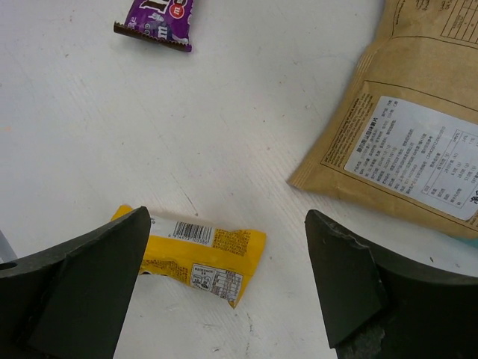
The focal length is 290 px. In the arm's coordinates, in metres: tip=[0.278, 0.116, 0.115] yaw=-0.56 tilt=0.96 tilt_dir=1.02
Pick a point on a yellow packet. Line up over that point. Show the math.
Yellow packet: at (198, 250)
Going straight down, the gripper lands at: (233, 212)
Gap right in the image ≈ -0.026 m
Gap up in the image ≈ -0.029 m
Image right, in the arm's axes = (cos(yaw), sin(yaw)) = (cos(-0.56), sin(-0.56)) = (0.847, -0.531)
Image up, in the arm's axes = (-sin(yaw), cos(yaw)) = (0.531, 0.847)
Move = gap right × image right + gap up × image up = -0.026 × (0.847, -0.531) + (-0.029) × (0.531, 0.847) = (-0.037, -0.011) m
Target = tip + move = (0.278, 0.116) + (-0.037, -0.011) = (0.241, 0.105) m
Distance to move = √((-0.037)² + (-0.011)²) = 0.039 m
Lined up already (within 0.02 m)? 0.039 ≥ 0.02, so no
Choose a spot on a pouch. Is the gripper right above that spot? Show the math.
Pouch: at (403, 142)
Going straight down, the gripper lands at: (233, 212)
Gap right in the image ≈ 0.118 m
Gap up in the image ≈ 0.049 m
Image right, in the arm's axes = (cos(yaw), sin(yaw)) = (cos(-0.56), sin(-0.56)) = (0.847, -0.531)
Image up, in the arm's axes = (-sin(yaw), cos(yaw)) = (0.531, 0.847)
Move = gap right × image right + gap up × image up = 0.118 × (0.847, -0.531) + 0.049 × (0.531, 0.847) = (0.126, -0.021) m
Target = tip + move = (0.278, 0.116) + (0.126, -0.021) = (0.404, 0.095) m
Distance to move = √(0.126² + (-0.021)²) = 0.128 m
Lined up (within 0.02 m)? 0.128 ≥ 0.02, so no
